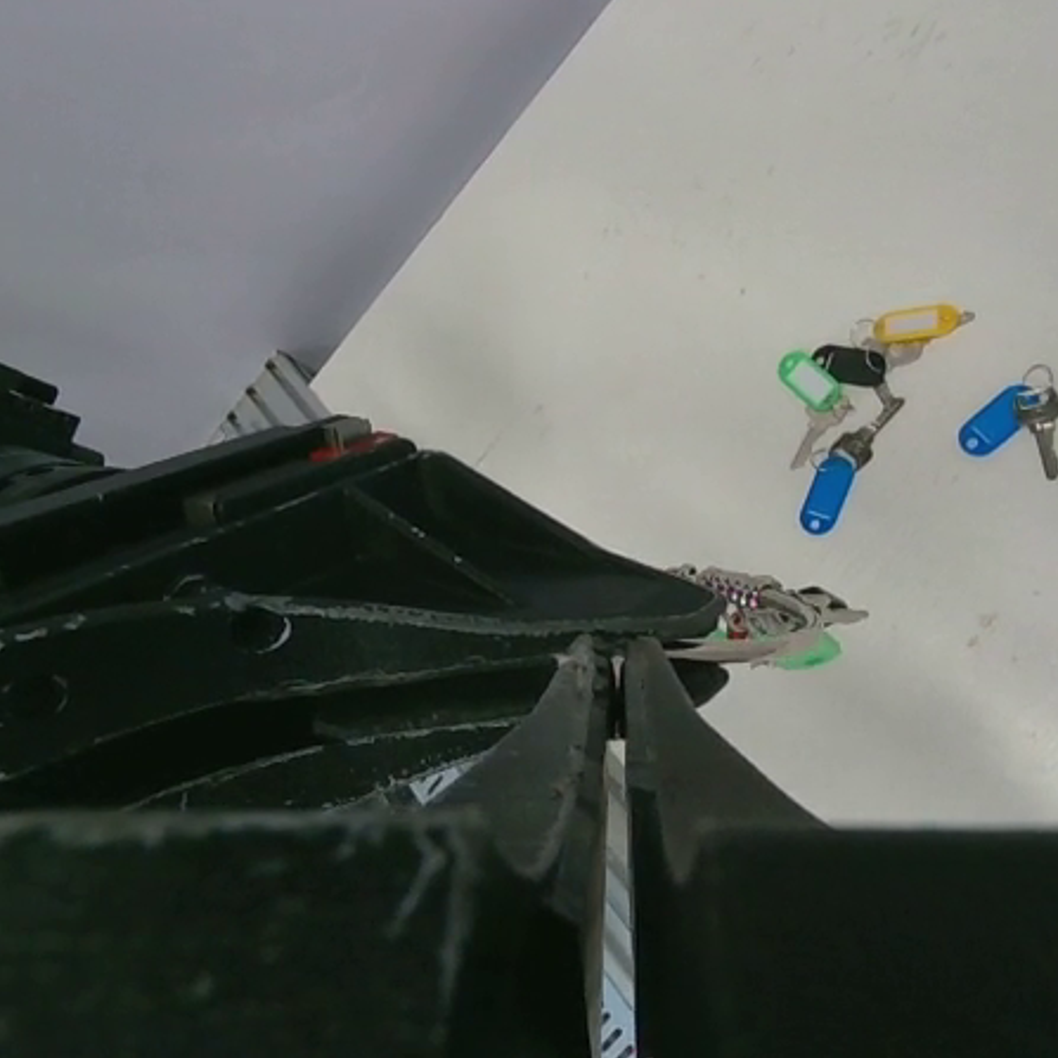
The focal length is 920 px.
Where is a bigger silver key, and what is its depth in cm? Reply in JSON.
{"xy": [1037, 408], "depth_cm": 49.6}
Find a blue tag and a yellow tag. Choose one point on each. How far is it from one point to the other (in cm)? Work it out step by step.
Blue tag: at (839, 472), depth ≈ 54.0 cm
Yellow tag: at (933, 323), depth ≈ 53.7 cm
Difference across the image ≈ 10.3 cm
Depth difference = 54.0 − 53.7 = 0.3 cm
Total distance = √(difference across the image² + depth difference²) = √(10.3² + 0.3²) = 10.3 cm
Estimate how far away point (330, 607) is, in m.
0.16
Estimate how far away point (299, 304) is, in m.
0.81
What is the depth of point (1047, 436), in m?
0.49
